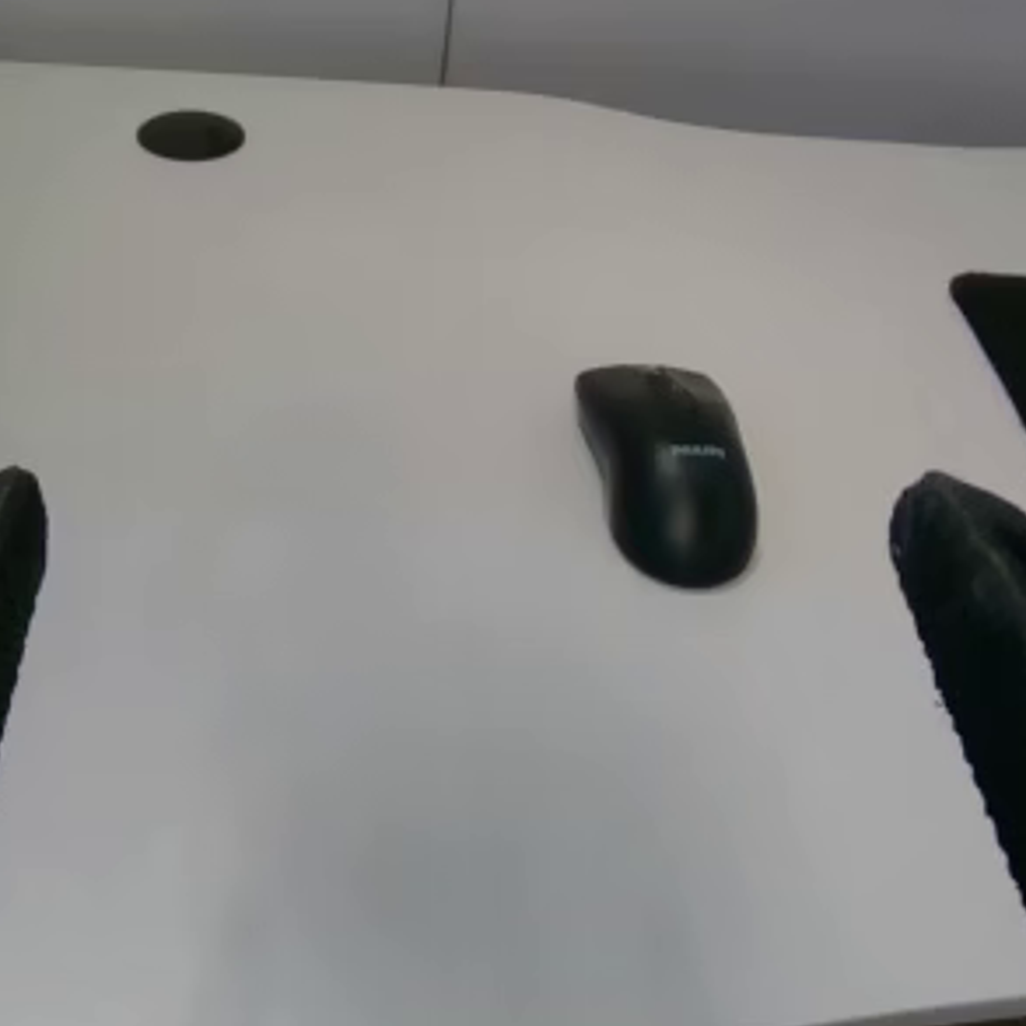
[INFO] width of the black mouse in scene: 2.0 in
